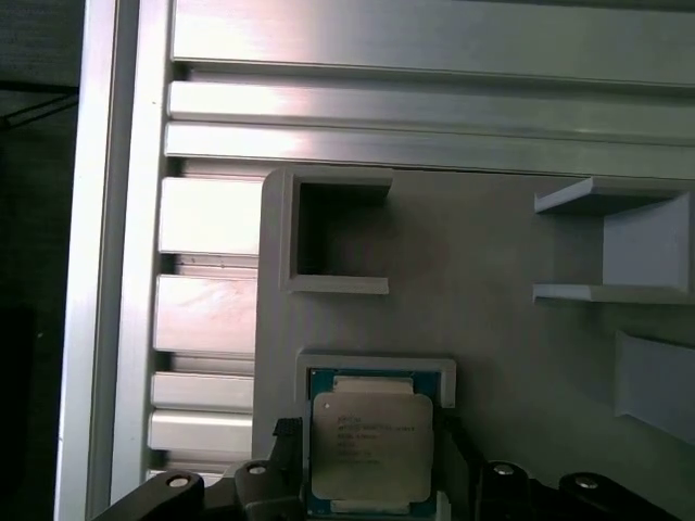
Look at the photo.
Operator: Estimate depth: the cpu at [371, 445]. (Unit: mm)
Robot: The depth is 150 millimetres.
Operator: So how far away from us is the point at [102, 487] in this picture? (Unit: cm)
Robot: It's 17.5 centimetres away.
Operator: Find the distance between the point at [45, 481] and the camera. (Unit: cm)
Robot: About 100.9 centimetres.
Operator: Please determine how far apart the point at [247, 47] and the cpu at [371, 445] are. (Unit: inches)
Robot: approx 6.4 inches
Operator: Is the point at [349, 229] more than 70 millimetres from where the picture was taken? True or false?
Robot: True.
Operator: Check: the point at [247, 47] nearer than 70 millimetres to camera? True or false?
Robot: False.
